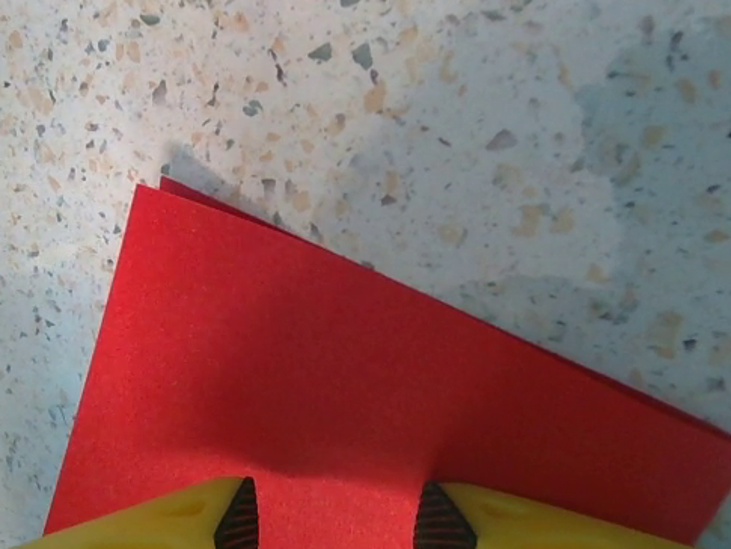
the flat red sheet at pixel x=363, y=356 range from camera: 4in.
farther from camera (the spot at pixel x=41, y=136 vs the spot at pixel x=644, y=193): The spot at pixel x=41, y=136.
the flat red sheet at pixel x=363, y=356 / the spot at pixel x=41, y=136 distance: 3in.
d_depth(the spot at pixel x=110, y=26, the spot at pixel x=442, y=39): 1in.
the spot at pixel x=225, y=70 depth value: 4in.
range to the spot at pixel x=359, y=362: 4in.
depth to the spot at pixel x=526, y=379: 3in.
